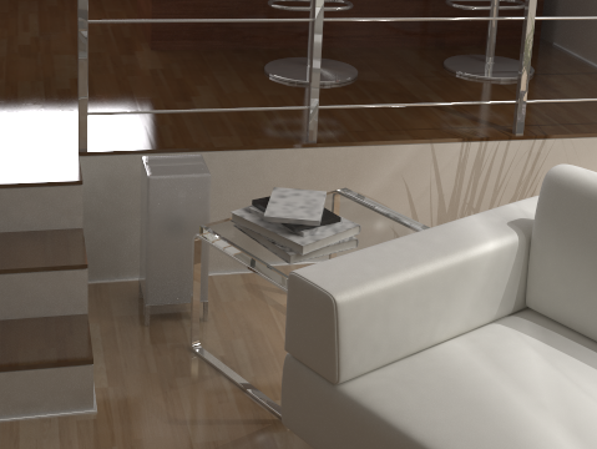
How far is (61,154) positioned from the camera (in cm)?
344

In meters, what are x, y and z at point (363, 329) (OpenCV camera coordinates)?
(0.14, 0.22, 2.42)

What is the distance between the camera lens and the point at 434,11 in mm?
4932

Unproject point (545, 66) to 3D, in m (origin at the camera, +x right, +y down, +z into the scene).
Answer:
(1.08, -0.69, 4.75)

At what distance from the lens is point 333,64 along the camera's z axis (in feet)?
14.9

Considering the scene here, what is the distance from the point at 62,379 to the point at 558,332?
1261 millimetres

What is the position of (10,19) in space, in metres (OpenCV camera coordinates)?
(-1.37, -0.97, 5.10)

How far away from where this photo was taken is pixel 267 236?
9.81 ft

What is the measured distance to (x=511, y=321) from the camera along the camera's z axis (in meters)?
2.70

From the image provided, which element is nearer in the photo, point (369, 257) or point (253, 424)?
point (369, 257)

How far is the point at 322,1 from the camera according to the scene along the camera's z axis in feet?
11.4

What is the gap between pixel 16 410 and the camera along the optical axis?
2922 millimetres

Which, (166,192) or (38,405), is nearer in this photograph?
(38,405)

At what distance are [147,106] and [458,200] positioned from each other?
3.80ft

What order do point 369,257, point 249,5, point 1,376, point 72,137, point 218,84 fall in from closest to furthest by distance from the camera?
point 369,257
point 1,376
point 72,137
point 218,84
point 249,5

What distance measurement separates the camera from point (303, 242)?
291 centimetres

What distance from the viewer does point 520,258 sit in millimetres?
2718

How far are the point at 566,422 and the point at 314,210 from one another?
3.17ft

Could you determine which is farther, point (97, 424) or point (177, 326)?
point (177, 326)

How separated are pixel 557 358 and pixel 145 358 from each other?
1.24 meters

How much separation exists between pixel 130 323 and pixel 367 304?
47.4 inches

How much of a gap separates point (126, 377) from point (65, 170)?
2.13 ft

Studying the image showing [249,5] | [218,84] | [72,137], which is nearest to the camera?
[72,137]
